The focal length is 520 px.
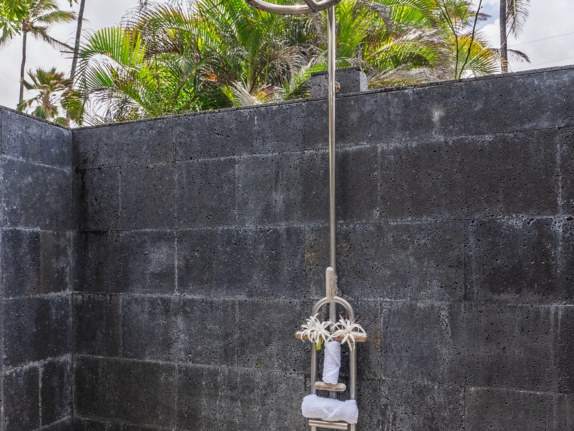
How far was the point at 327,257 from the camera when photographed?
2208 millimetres

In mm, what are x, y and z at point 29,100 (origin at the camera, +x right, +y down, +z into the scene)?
(-5081, -2247, 10048)

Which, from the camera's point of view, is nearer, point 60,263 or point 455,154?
point 455,154

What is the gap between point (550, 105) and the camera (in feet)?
6.59

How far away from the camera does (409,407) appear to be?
2070mm

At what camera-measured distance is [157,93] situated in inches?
223

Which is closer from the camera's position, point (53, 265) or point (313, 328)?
point (313, 328)

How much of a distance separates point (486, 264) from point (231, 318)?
1.10 metres

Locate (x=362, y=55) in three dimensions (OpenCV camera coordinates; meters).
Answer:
(0.80, -1.69, 5.72)

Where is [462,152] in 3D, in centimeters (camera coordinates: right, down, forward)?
(68, -24, 208)

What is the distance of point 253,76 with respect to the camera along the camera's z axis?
5.56 m

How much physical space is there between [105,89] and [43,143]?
372 centimetres

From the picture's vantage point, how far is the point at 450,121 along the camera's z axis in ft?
6.93

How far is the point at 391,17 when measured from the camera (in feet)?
18.4

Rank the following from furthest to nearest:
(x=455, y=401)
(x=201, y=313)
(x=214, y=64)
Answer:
(x=214, y=64)
(x=201, y=313)
(x=455, y=401)

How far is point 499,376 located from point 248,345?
3.39 ft

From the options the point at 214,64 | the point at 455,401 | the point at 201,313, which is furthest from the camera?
the point at 214,64

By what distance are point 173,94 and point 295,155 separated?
3.69 meters

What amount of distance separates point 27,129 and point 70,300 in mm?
873

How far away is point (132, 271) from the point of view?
8.24 feet

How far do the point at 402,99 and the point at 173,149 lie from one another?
1.07 metres

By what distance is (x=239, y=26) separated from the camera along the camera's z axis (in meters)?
5.56

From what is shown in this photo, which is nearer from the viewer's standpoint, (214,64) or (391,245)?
(391,245)
